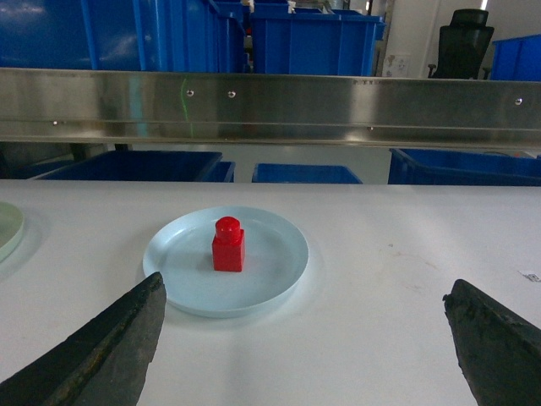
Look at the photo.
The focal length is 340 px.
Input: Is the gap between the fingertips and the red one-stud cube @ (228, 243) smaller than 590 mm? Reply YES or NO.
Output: YES.
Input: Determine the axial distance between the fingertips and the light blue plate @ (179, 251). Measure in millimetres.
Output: 244 mm ahead.
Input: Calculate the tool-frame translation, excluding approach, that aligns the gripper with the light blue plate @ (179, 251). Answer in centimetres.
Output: The sideways and vertical offset from the gripper's axis to the light blue plate @ (179, 251) is 12.8 cm to the left and 17.4 cm down.
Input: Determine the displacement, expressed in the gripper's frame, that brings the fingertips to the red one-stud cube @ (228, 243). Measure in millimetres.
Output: The gripper should go 63 mm to the left, 139 mm down and 215 mm forward.
